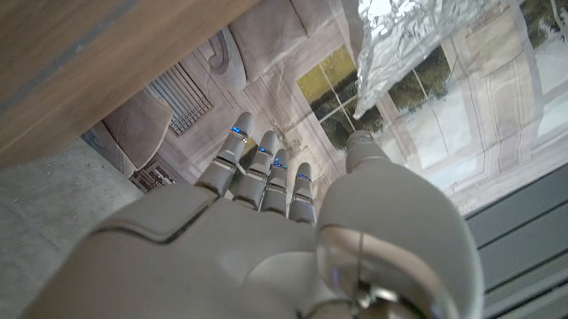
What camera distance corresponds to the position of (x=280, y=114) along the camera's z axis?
563 mm

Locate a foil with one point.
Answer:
[399,44]

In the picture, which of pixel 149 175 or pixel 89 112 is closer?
pixel 89 112

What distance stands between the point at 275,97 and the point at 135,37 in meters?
0.318

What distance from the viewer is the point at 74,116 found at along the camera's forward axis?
1.319 feet

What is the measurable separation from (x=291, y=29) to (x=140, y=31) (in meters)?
0.330

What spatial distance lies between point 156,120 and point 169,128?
35 mm

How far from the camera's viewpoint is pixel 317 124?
1.867 ft

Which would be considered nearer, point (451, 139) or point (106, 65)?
point (106, 65)

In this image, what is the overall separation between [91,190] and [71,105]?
0.301 metres

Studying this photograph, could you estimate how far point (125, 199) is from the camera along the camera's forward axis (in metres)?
0.620

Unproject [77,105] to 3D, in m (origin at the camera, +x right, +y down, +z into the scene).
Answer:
(-0.398, -0.108, 0.375)

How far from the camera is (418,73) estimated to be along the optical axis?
19.76 inches

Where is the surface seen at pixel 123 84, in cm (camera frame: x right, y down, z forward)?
(-34.5, -16.0, 41.6)

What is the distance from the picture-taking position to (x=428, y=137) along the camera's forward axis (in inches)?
21.26

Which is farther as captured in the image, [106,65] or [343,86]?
[343,86]

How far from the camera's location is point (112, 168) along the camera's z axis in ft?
1.950

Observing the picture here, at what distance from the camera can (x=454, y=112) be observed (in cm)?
52.3
